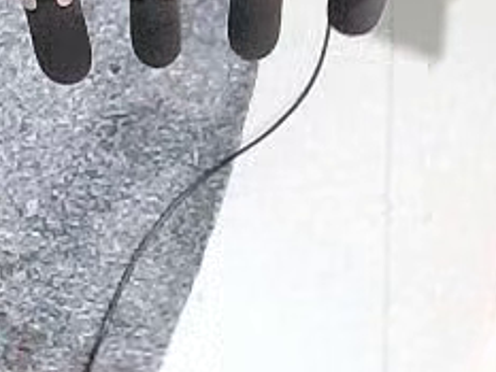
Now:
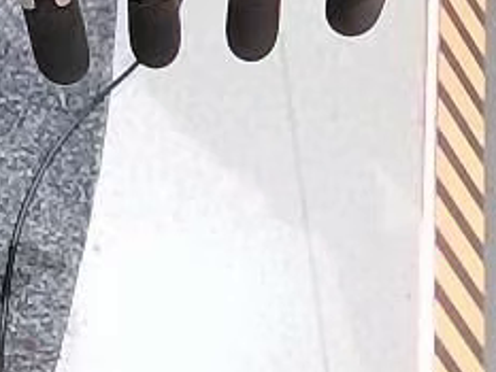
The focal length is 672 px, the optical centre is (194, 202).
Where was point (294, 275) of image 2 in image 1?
[367, 358]
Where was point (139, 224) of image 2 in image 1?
[240, 281]
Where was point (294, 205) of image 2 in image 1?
[377, 292]
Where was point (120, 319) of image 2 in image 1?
[209, 366]
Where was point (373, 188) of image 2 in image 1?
[451, 290]
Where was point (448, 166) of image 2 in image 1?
out of view
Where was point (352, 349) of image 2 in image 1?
out of view
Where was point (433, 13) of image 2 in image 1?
out of view
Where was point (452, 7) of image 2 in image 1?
out of view
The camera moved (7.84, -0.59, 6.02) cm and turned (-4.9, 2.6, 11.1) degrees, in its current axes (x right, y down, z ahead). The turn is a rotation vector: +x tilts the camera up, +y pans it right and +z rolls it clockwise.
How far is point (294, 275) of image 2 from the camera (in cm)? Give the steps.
Match in image 1: (367, 358)
Lens distortion: small
With the camera's turn undone = (367, 358) rotated by (4.9, -2.6, -11.1) degrees = (353, 265)
Shift in x = 353 − 294 = 59 px
Pixels from centre = 353 − 194 = 159 px
Depth = (focal length × move right − pixels from centre × move ahead) / shift = (672 × 7.84 − 159 × 6.02) / 59 = (5268.48 − 957.18) / 59 = 4311.3 / 59 = 73.1 cm
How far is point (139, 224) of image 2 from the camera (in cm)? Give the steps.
Match in image 1: (240, 281)
Lens distortion: small
With the camera's turn undone = (240, 281) rotated by (4.9, -2.6, -11.1) degrees = (218, 216)
Shift in x = 218 − 139 = 79 px
Pixels from centre = 218 − 194 = 24 px
Depth = (focal length × move right − pixels from centre × move ahead) / shift = (672 × 7.84 − 24 × 6.02) / 79 = (5268.48 − 144.48) / 79 = 5124 / 79 = 64.9 cm
